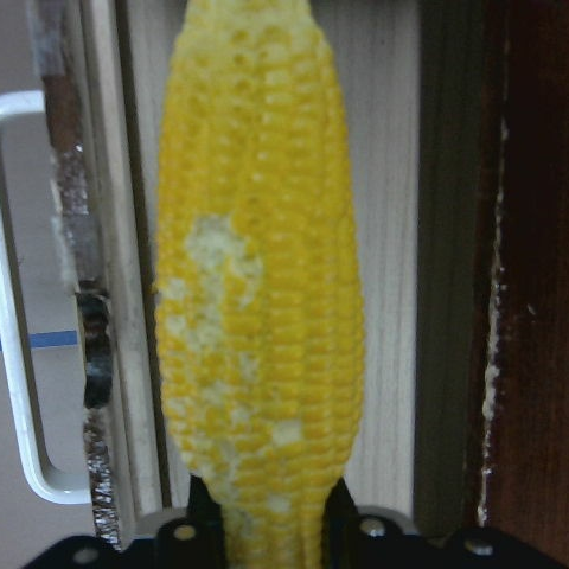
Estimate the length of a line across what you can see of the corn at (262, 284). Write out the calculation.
Physical span ≈ 4.6 cm
Edges: (157, 284), (359, 284)
Span in pixels = 359 − 157 = 202 px
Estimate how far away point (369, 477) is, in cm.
28.6
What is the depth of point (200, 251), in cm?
11.3
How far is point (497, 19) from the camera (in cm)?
15.3
